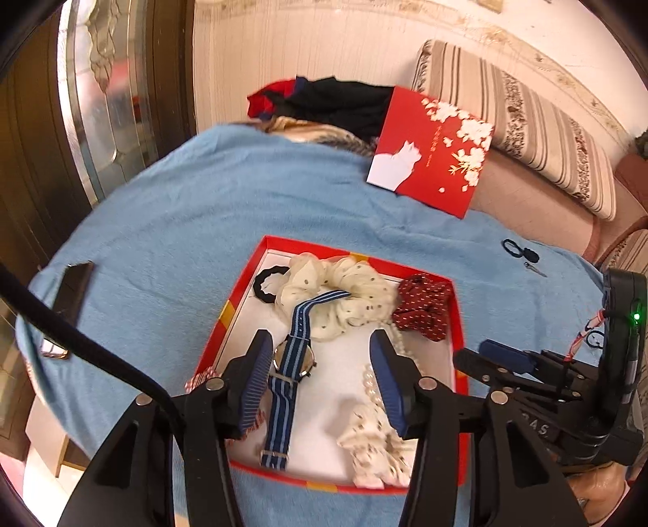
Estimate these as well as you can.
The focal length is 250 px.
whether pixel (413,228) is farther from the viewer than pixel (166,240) yes
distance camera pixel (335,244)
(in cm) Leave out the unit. 35.7
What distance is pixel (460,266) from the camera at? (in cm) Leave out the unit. 36.9
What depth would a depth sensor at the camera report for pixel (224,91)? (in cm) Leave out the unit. 80.7
